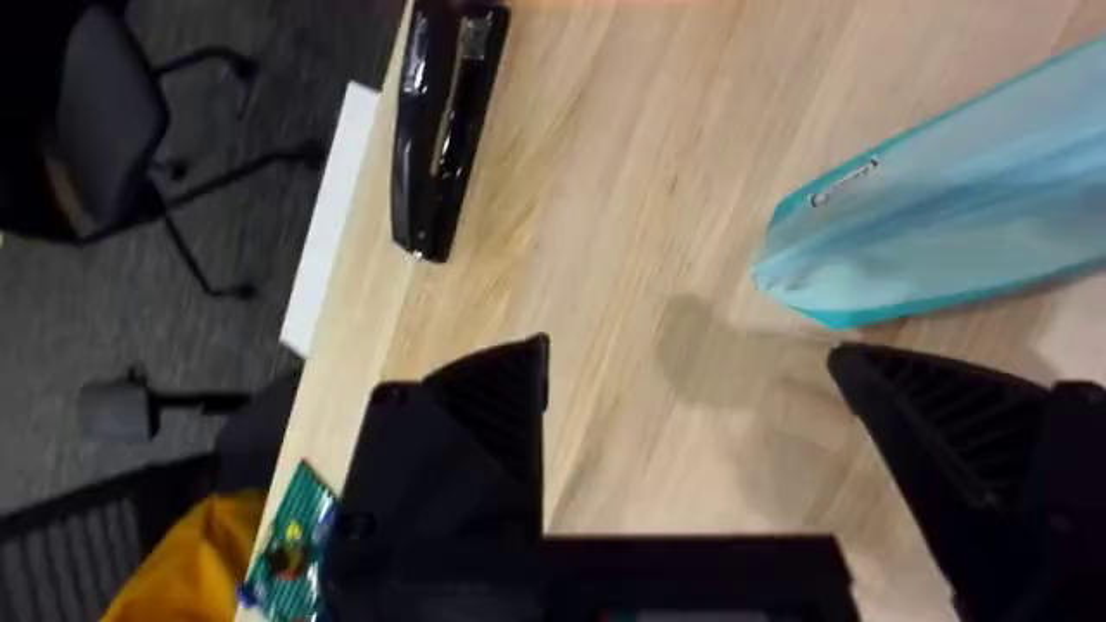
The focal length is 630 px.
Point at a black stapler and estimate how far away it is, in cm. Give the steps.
Position in the image: (439, 120)
Edges: (396, 118), (481, 134)
Size in the image = √((481 − 396)² + (134 − 118)²) = 86 px
Actual size ≈ 6.2 cm
Depth = focal length × actual size / size in the image = 630 × 6.2 / 86 = 45.4 cm
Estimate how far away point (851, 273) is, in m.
0.278
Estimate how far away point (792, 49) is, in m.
0.345
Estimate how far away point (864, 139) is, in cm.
32.8
